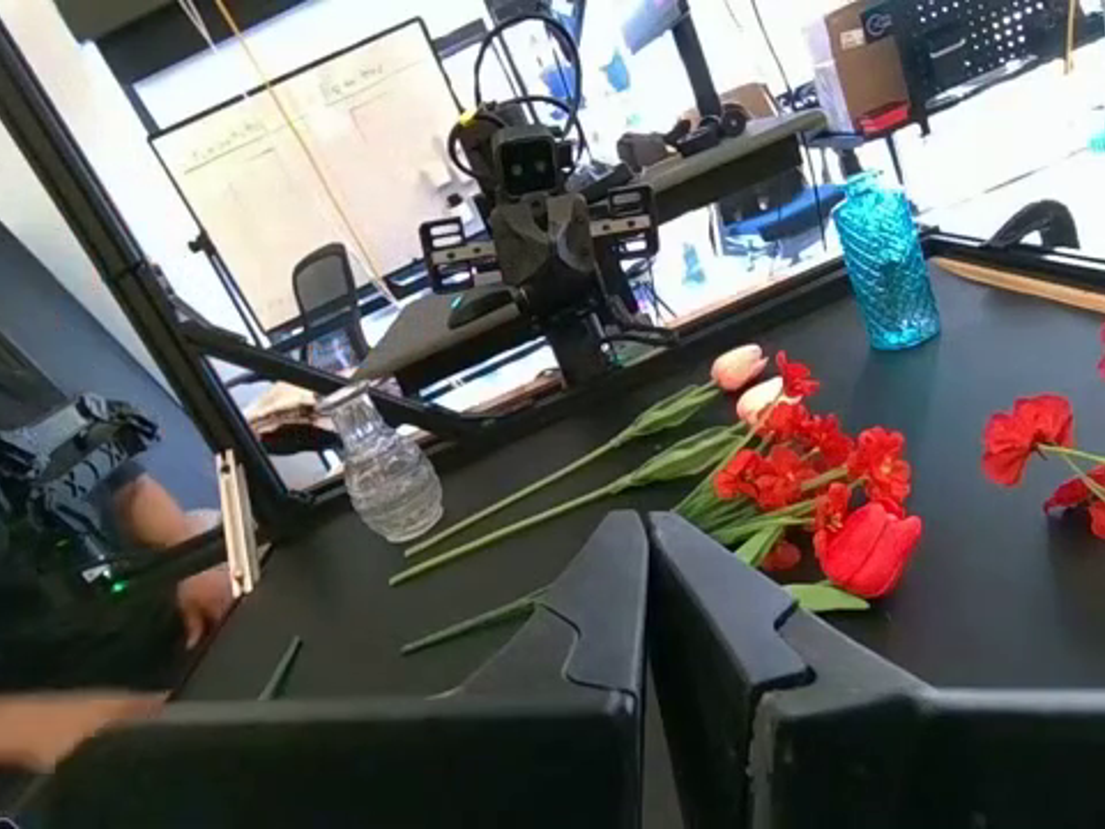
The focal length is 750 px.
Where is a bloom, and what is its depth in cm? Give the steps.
Location: (864, 553)
Endpoints: (844, 589), (887, 513)
Size in pixels = sqrt((887 - 844)^2 + (589 - 513)^2) = 87 px
Physical size: about 4.0 cm
Distance = focal length * physical size / size in pixels = 750 * 4.0 / 87 = 34.5 cm
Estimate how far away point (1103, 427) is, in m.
0.39
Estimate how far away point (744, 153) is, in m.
1.06
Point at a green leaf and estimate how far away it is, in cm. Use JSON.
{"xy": [825, 595], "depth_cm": 34.9}
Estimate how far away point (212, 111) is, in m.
2.96
